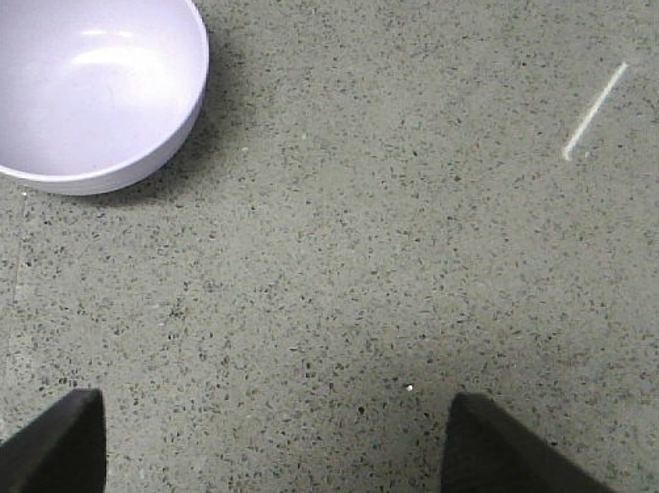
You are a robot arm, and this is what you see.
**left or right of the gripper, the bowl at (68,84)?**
It's left for the bowl at (68,84).

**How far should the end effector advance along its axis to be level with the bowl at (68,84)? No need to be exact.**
Something like 29 cm.

